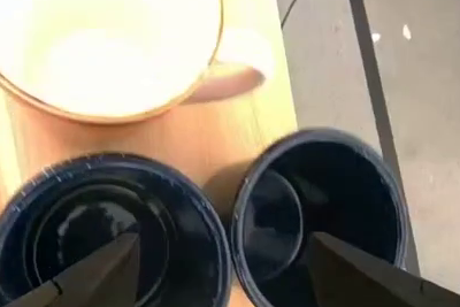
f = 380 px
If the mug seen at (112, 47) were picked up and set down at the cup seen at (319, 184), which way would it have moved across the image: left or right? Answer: Right.
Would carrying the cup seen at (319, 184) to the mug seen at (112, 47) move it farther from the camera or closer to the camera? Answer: Closer.
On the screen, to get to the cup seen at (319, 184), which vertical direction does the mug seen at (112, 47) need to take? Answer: Down.
